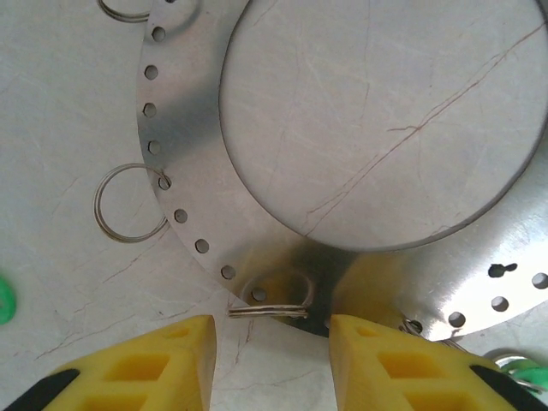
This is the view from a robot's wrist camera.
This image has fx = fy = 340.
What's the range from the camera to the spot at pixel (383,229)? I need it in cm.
9.4 centimetres
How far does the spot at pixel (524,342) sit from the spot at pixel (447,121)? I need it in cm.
6.3 centimetres
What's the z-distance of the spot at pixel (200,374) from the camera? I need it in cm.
7.7 centimetres
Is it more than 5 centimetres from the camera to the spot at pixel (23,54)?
yes
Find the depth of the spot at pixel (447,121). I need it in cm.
8.8 centimetres
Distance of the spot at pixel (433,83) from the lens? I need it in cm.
8.8 centimetres
